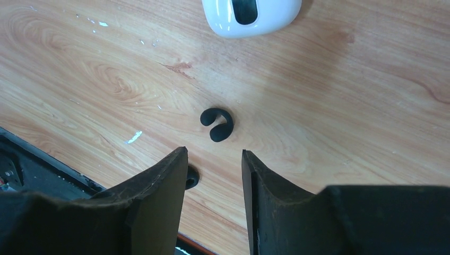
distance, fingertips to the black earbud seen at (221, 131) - 2.9 cm
